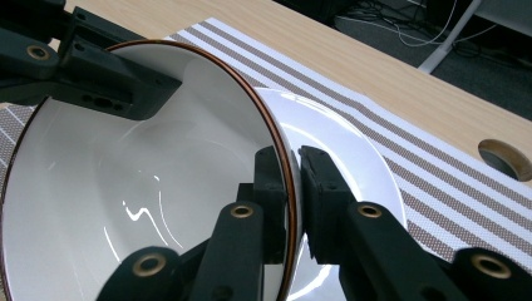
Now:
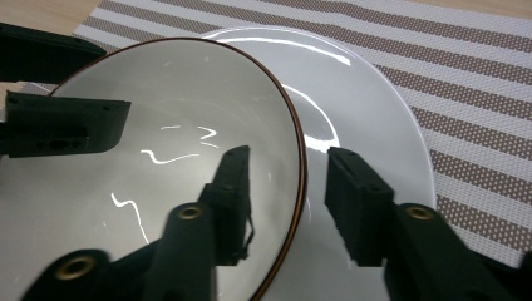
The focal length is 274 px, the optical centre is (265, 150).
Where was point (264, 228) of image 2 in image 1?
hidden
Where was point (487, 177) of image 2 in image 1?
[438, 246]
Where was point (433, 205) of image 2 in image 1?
hidden
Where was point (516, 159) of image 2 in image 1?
[456, 239]
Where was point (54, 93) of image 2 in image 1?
moved
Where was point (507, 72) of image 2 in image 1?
[455, 182]
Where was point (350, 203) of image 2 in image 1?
on the gripper
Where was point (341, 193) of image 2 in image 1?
on the gripper
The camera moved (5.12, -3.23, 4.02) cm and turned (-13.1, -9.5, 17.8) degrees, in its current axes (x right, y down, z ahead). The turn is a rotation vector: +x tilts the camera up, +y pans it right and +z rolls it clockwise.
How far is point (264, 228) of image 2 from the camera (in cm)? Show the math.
Match in image 1: hidden, so can't triangulate
Estimated depth ≈ 13.6 cm
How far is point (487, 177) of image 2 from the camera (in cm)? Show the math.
Match in image 1: (438, 246)
Lens distortion: small
With the camera's turn undone = (438, 246) rotated by (13.1, 9.5, -17.8) degrees = (516, 119)
Shift in y = 119 − 177 = -58 px
Pixels from centre = 119 − 150 = -31 px
Depth = (focal length × move down − pixels from centre × move ahead) ÷ shift = (274 × (-3.23) − (-31) × 4.02) ÷ (-58) = (-885.02 − (-124.62)) ÷ (-58) = -760.4 ÷ (-58) = 13.1 cm
